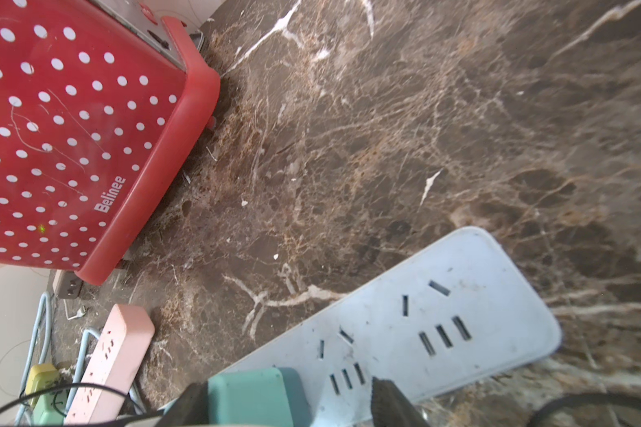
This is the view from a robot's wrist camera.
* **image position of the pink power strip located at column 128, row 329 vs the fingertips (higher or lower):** higher
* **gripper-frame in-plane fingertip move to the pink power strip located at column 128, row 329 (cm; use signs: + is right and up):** -14.4, -8.4
